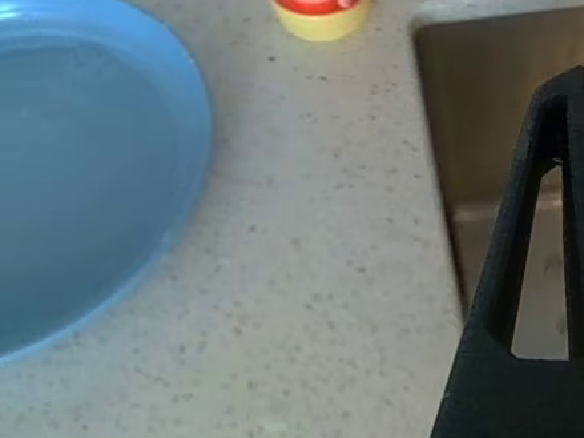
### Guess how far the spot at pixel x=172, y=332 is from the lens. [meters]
0.411 m

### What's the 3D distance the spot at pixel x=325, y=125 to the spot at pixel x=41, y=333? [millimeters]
169 mm

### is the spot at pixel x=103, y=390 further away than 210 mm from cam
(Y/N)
Y

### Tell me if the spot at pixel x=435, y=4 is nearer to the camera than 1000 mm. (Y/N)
Y

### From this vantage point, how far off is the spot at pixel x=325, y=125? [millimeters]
475 mm

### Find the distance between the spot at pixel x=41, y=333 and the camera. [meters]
0.406 m

